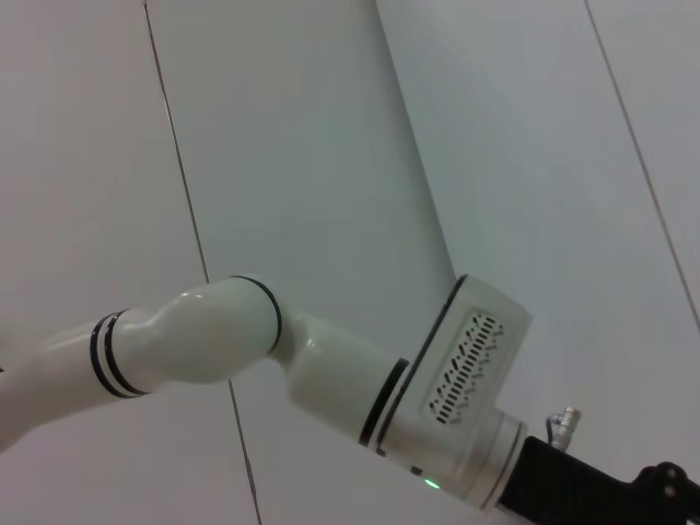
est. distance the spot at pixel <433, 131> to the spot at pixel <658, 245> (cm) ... 46.7
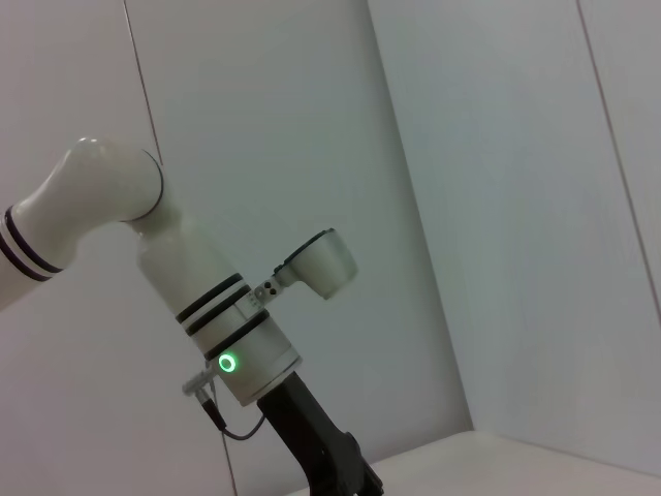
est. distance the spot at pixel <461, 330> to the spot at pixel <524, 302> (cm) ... 17.1
